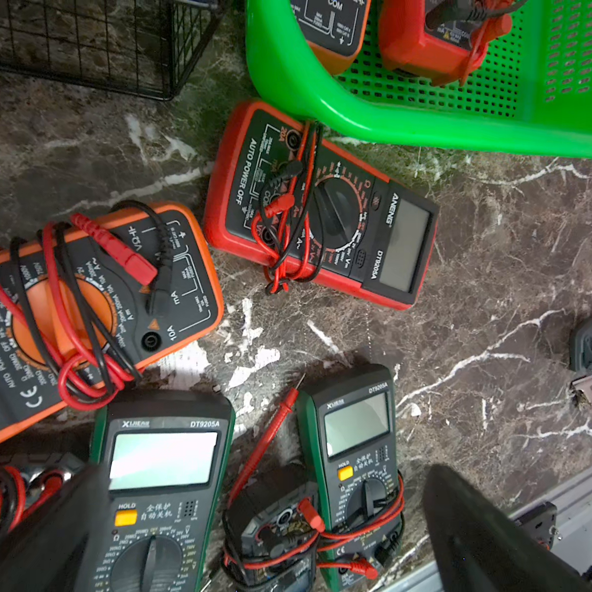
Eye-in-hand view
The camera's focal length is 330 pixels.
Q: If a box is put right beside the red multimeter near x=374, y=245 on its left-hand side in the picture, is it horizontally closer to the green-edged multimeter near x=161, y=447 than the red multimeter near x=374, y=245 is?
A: yes
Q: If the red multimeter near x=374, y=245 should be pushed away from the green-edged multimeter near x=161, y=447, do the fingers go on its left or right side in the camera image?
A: left
